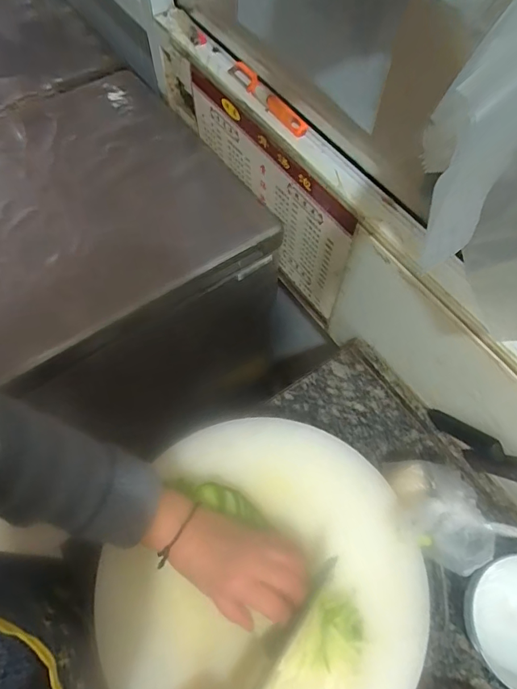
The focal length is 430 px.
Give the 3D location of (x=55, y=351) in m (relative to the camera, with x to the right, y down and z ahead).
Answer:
(-0.293, 0.009, 0.628)

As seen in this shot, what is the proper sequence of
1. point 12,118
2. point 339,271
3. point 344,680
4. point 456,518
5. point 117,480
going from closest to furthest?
point 117,480, point 344,680, point 456,518, point 339,271, point 12,118

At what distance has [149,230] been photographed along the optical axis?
0.76 m

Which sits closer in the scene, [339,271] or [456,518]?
[456,518]

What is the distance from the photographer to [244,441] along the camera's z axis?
57.0 centimetres

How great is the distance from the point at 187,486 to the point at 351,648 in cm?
24.6

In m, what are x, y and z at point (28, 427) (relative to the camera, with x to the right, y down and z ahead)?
(-0.191, 0.069, 0.360)

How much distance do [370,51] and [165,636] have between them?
681mm

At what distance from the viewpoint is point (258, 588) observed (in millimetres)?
413

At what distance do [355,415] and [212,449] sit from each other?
246mm

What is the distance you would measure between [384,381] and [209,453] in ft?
1.01

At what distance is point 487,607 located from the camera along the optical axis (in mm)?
556

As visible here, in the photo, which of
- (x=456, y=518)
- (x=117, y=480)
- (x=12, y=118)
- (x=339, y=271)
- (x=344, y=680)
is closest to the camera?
(x=117, y=480)

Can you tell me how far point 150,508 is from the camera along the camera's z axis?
423 mm

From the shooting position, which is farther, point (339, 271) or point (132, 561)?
point (339, 271)

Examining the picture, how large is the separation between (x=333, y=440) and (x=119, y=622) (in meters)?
0.32

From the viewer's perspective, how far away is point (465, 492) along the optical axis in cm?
53.9

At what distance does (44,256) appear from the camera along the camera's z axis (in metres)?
0.70

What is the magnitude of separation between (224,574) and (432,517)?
0.26 meters

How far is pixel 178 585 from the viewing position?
48.5 cm

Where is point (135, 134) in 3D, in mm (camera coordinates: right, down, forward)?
(-234, -400, 826)

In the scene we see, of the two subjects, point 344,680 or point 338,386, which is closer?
point 344,680

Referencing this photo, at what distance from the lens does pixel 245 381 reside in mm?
1204
